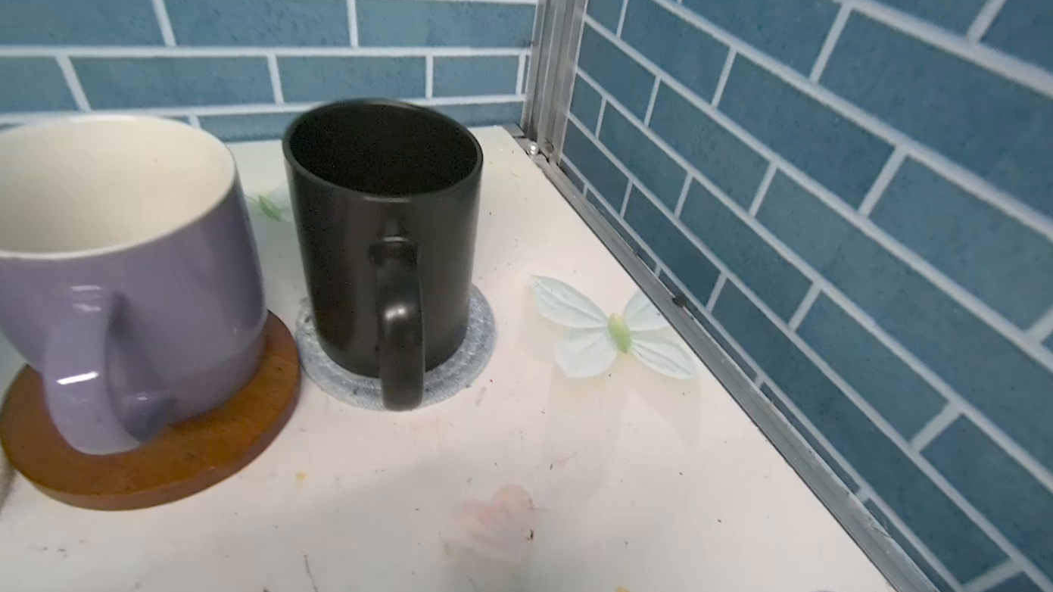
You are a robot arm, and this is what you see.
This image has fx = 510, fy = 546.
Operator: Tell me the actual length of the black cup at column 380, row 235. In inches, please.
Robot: It's 5.3in long.
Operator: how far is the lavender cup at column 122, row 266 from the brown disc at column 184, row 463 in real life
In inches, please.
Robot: My estimate is 3.3in.
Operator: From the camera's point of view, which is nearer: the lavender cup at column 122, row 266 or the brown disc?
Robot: The lavender cup is closer.
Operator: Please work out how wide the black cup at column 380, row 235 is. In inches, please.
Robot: Maybe 3.0in.
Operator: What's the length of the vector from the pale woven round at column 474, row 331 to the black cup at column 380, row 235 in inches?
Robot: The distance is about 4.0in.
